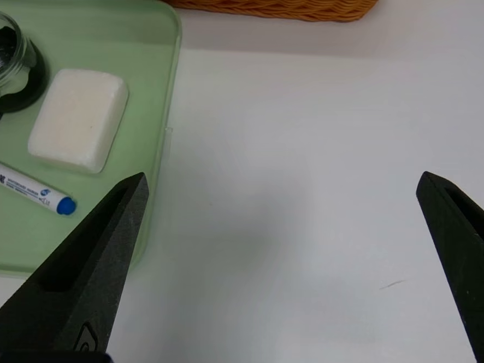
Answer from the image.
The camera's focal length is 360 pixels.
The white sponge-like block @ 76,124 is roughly 6.3 centimetres across.
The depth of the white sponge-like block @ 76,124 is 28.9 centimetres.
